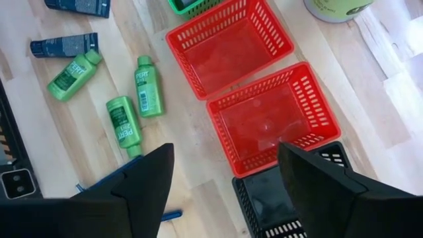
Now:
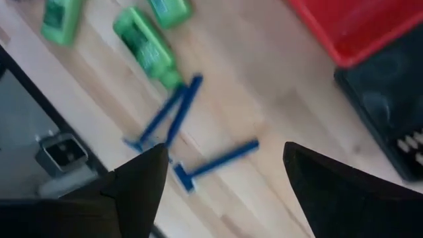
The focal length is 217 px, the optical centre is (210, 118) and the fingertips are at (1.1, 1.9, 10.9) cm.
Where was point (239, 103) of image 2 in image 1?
[177, 180]
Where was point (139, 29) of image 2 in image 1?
[125, 113]
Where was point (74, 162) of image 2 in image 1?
[21, 194]
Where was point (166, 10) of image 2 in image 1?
[147, 109]
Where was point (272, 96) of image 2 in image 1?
[199, 182]
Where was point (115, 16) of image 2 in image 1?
[111, 99]
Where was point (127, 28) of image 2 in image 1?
[116, 109]
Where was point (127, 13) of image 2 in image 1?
[120, 99]
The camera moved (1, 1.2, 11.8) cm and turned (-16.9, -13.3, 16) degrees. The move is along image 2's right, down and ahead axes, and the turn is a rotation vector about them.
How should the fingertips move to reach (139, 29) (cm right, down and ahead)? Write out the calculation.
Match in image 1: (125, 113)
Lens distortion: small
Corrected for the turn = (125, 113) rotated by (16.9, 13.3, -16) degrees = (170, 66)
Shift in y = 66 - 29 = 37 px
Pixels from centre = 66 - 118 = -52 px
Depth = (focal length * move down - pixels from centre * move ahead) / shift = (217 * 1.2 - (-52) * 11.8) / 37 = (260.4 - (-613.6)) / 37 = 874 / 37 = 23.6 cm
Right of the camera = (x - centre x) * depth / focal length = (139 - 210) * 23.6 / 217 = -7.7 cm
Down from the camera = (y - centre y) * depth / focal length = (29 - 118) * 23.6 / 217 = -9.7 cm
Offset = (right, down, depth) - fingertips = (-7.7, -9.7, 23.6) - (1.1, 1.9, 10.9) = (-8.8, -11.6, 12.7) cm
Would the fingertips close on that exact spot? no
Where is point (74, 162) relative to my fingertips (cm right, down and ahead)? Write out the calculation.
Match in image 1: (21, 194)
Lens distortion: small
Corrected for the turn = (21, 194) rotated by (16.9, 13.3, -16) degrees = (119, 155)
Shift in x = 119 - 74 = 45 px
Pixels from centre = 119 - 210 = -91 px
Depth = (focal length * move right - pixels from centre * move ahead) / shift = (217 * 1 - (-91) * 11.8) / 45 = (217 - (-1073.8)) / 45 = 1290.8 / 45 = 28.7 cm
Right of the camera ≈ -18.2 cm
Down from the camera ≈ 6.0 cm
Offset = (right, down, depth) - fingertips = (-18.2, 6.0, 28.7) - (1.1, 1.9, 10.9) = (-19.3, 4.1, 17.8) cm
Would the fingertips close on that exact spot? no
